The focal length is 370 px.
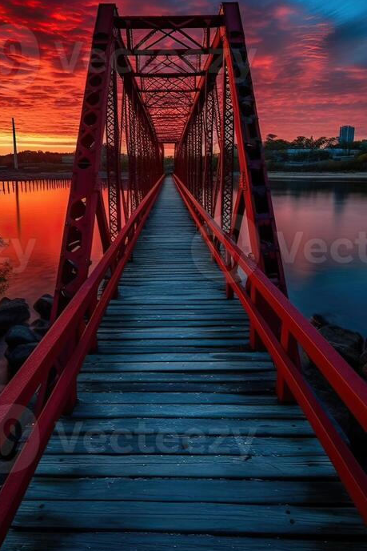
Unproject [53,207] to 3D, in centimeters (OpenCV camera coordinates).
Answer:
(-2001, -1061, 5478)

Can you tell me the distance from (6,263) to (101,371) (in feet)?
73.4

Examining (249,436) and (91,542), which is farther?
(249,436)

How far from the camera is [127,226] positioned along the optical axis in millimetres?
7257

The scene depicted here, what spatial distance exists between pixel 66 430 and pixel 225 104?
292 inches

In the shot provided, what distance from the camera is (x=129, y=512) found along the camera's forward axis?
101 inches

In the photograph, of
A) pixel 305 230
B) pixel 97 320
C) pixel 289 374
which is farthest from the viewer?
pixel 305 230

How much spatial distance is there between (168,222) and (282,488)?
14.2 metres

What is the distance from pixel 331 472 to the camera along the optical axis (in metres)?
2.97

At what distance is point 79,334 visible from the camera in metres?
3.74

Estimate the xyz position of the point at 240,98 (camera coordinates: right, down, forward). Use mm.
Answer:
(880, -2767, 5707)

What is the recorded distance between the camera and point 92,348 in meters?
4.81

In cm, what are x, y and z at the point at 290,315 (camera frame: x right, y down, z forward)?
(86, 32, 306)

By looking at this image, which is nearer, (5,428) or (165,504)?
(5,428)

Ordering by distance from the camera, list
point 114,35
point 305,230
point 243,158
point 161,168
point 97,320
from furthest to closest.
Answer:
point 161,168 → point 305,230 → point 114,35 → point 243,158 → point 97,320

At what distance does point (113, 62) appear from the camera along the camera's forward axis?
6.94 m

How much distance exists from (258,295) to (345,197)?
6774 centimetres

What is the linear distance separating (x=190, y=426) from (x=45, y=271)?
2107 centimetres

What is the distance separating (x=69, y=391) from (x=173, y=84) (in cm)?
1733

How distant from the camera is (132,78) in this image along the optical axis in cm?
1230

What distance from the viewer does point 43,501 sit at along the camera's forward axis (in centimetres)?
260

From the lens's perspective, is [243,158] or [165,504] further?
[243,158]

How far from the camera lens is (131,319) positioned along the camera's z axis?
235 inches
